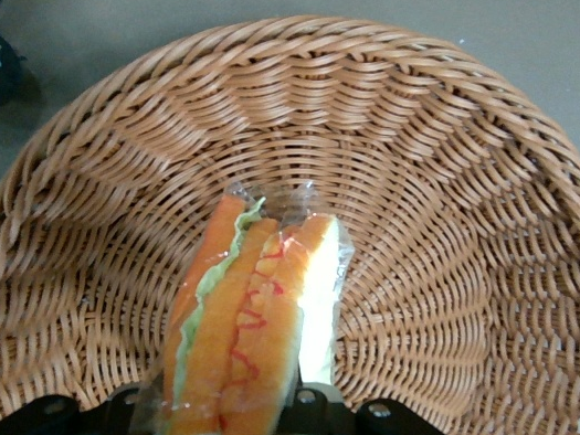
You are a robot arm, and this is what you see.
Query: depth of the spot at pixel x=328, y=371
[inches] No need to be exact.
Result: 6
Query: Say the depth of the spot at pixel x=364, y=112. [inches] No need to be exact.
Result: 8
Query: Compute the norm of the vector from the spot at pixel x=364, y=112 to the spot at pixel x=517, y=377. [inches] No need to be exact.
Result: 6
Query: Any idea how far the spot at pixel x=522, y=110 is from the spot at pixel x=113, y=356? [inches] No need to be exact.
Result: 8
Query: Which one is closer up, the spot at pixel x=522, y=110 or the spot at pixel x=372, y=216?
Result: spot at pixel x=522, y=110
Query: Checking: how far is the spot at pixel x=404, y=280 from my camera right now? [inches] No need to be exact.
Result: 9
